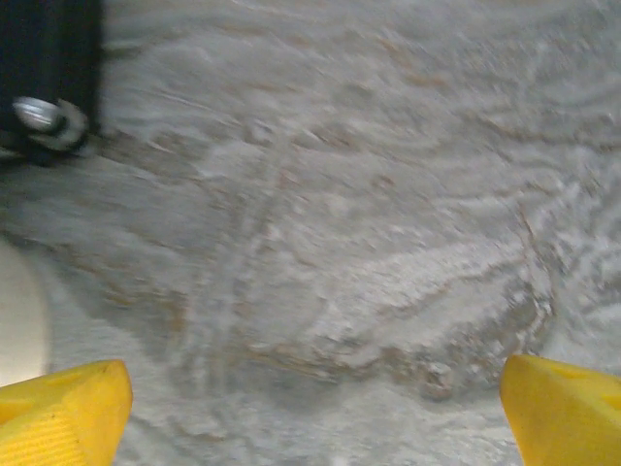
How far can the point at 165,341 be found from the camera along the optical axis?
26.7 cm

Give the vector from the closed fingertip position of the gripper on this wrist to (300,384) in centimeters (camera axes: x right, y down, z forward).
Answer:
(-0.9, 6.5, 15.8)

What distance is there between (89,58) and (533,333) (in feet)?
1.28

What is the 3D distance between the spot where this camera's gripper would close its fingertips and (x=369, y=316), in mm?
169

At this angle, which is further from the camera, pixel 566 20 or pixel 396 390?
pixel 566 20

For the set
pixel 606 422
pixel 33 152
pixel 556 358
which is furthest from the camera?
pixel 33 152

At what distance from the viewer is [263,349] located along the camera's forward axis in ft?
0.85

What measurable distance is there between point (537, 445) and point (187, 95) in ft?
1.05

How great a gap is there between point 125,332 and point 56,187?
0.445 ft

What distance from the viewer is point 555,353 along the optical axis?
23.9 cm

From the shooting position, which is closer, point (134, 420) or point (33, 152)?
point (134, 420)

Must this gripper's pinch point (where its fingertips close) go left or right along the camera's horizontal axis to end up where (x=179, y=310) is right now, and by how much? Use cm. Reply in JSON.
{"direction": "left", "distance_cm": 9.6}

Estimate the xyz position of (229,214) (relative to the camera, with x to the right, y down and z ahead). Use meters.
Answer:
(-0.062, -0.015, 0.285)

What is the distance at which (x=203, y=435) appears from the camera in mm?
250

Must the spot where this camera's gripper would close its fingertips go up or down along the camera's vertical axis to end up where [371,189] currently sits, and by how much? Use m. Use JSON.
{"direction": "up", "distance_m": 0.067}

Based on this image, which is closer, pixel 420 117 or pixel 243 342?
pixel 243 342

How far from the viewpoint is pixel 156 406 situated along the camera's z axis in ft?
0.84

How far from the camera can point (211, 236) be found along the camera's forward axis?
0.927 feet

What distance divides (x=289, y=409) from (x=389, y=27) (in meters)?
0.30

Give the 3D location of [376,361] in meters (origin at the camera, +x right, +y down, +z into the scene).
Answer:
(0.043, 0.085, 0.250)

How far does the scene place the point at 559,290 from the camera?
24.8 centimetres

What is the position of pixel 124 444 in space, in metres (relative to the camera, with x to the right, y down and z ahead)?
(-0.127, 0.143, 0.254)

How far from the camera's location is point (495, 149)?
0.28m

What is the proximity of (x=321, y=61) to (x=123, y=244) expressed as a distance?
0.700 ft

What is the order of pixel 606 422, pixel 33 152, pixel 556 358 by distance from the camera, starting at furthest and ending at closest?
pixel 33 152
pixel 556 358
pixel 606 422

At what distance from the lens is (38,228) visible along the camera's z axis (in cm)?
29.9

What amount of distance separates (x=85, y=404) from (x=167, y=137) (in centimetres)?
26.5
